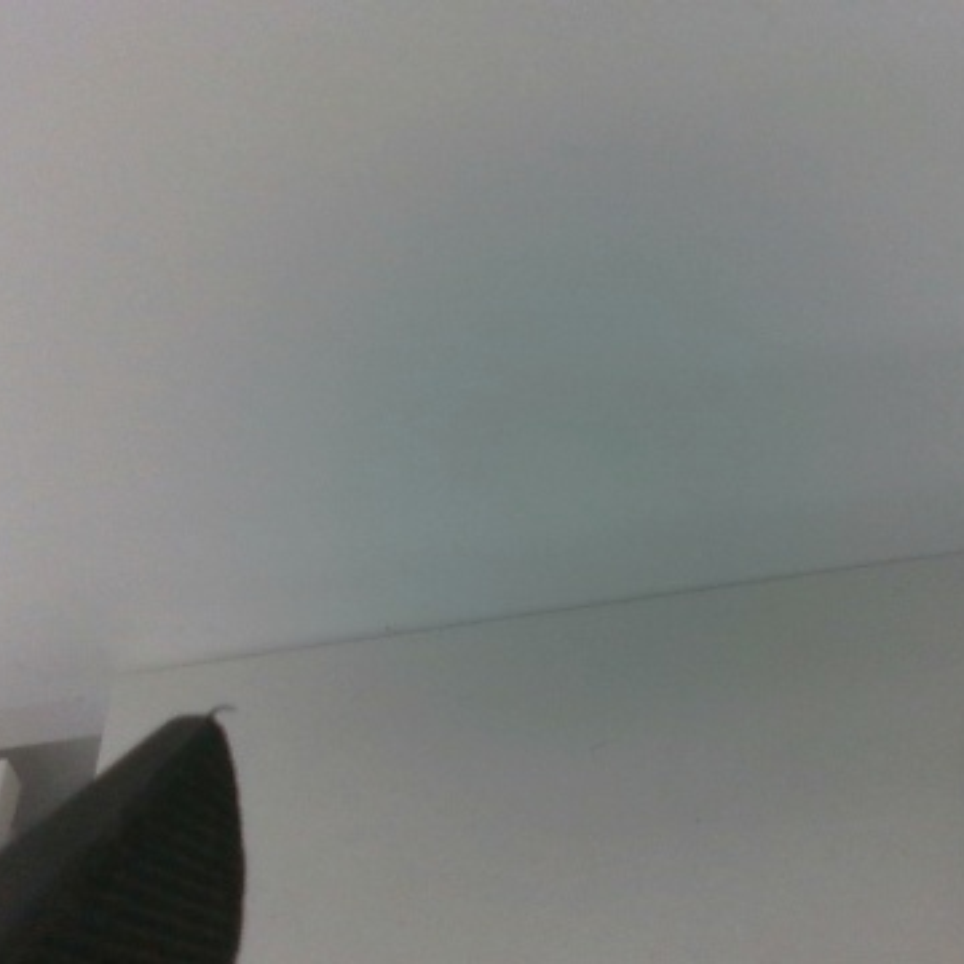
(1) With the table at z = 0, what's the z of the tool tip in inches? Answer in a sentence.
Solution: The fingertips are 18.2in off the table.
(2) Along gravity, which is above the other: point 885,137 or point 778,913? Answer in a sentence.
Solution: The one that's higher is point 885,137.
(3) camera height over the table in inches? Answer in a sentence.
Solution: The lens's height over the table is 22.1in.
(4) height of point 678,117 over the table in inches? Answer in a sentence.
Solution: Point 678,117 is 12.4in above the table.
